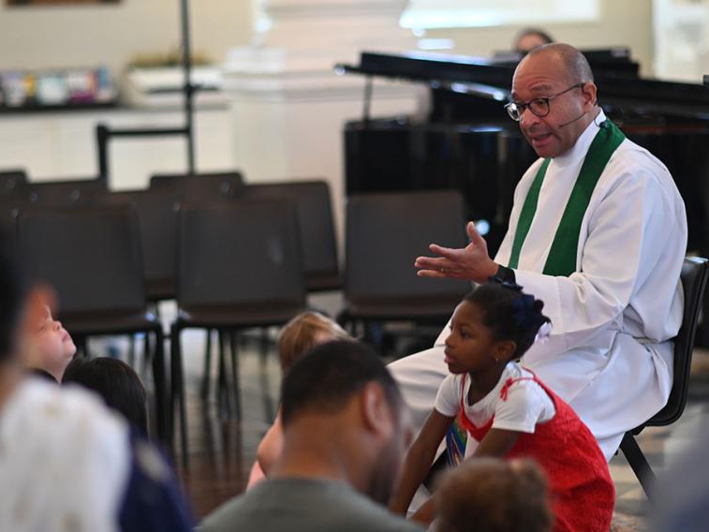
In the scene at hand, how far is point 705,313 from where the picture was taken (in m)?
11.9

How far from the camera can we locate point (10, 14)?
2150cm

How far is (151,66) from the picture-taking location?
2147cm

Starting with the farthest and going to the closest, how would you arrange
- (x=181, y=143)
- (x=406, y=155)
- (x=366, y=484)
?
(x=181, y=143) → (x=406, y=155) → (x=366, y=484)

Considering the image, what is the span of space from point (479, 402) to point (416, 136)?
671 cm

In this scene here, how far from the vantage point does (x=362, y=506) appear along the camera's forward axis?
9.53ft

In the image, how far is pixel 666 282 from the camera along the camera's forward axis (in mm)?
6298

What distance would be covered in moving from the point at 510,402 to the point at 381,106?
9335 millimetres

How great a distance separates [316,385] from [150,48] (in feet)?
61.5

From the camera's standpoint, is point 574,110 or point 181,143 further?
point 181,143

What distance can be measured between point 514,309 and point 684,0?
1633 centimetres

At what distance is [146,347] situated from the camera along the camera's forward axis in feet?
35.7

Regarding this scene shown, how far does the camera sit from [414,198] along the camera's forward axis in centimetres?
1034

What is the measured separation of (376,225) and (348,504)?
7351 mm

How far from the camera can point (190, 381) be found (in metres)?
11.9

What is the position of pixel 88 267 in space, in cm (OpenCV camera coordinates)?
(-102, 1, 977)

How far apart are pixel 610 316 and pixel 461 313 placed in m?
0.98

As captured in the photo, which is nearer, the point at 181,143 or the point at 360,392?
the point at 360,392

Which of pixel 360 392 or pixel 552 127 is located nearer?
pixel 360 392

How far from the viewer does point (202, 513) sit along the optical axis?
7.96 m

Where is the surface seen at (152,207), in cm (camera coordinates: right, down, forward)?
(-90, -26, 1134)

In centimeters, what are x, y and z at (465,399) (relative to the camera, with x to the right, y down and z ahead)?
(24, 29, 552)

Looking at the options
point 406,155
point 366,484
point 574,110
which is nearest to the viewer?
point 366,484
